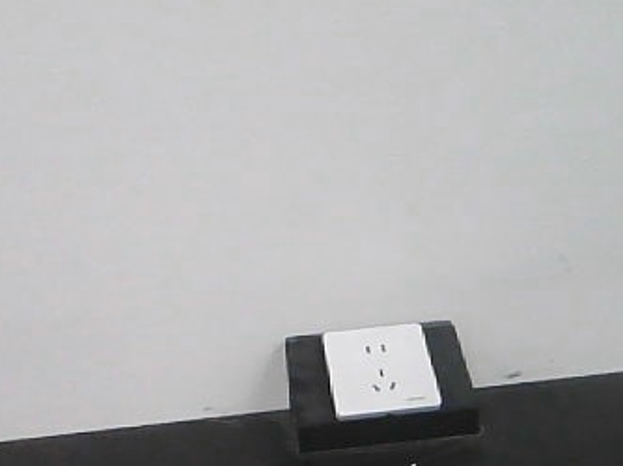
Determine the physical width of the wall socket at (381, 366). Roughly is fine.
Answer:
Around 86 mm.
